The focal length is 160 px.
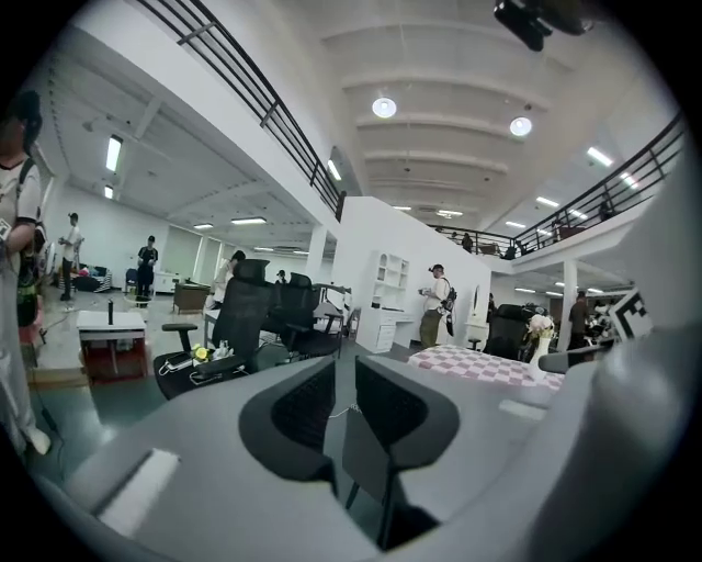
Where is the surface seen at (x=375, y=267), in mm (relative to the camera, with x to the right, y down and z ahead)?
(606, -226, 3061)

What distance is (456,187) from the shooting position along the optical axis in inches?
180.76

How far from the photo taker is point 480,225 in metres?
4.835

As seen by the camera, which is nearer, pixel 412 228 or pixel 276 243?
pixel 412 228

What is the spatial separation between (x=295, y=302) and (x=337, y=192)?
3.075m

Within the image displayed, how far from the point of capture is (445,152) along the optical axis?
3595 mm

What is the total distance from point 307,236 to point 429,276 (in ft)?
9.624

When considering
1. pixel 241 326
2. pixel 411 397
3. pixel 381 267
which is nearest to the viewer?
pixel 411 397

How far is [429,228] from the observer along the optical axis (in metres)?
3.361

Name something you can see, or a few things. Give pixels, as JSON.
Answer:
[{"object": "backrest", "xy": [369, 462]}]

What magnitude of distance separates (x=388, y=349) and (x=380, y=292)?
1077 millimetres

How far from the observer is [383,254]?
3.079 metres

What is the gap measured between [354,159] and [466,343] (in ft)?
16.730

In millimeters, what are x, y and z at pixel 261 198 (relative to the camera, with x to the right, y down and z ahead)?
(-1364, -1353, 2414)

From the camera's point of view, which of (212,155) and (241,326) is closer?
(241,326)

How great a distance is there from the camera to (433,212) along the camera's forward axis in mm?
5593

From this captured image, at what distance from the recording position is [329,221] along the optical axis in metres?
3.255

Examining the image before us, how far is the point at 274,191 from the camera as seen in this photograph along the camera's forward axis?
2049mm
